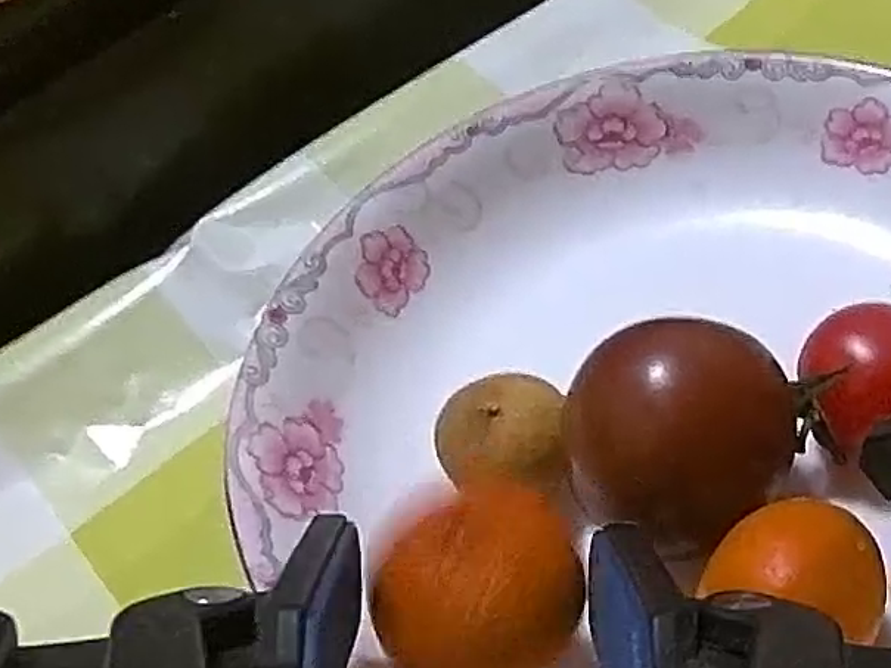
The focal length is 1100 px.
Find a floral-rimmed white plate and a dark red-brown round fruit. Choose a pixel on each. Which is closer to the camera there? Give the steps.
Floral-rimmed white plate: at (763, 193), depth ≈ 24.7 cm
Dark red-brown round fruit: at (682, 434), depth ≈ 17.3 cm
Comparison: 17.3 < 24.7
Answer: dark red-brown round fruit
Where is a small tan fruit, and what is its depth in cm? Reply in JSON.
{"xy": [502, 426], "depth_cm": 19.7}
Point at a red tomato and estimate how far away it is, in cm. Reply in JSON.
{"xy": [878, 360], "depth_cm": 18.5}
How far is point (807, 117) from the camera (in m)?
0.244
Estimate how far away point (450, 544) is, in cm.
14.8
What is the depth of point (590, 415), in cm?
18.1
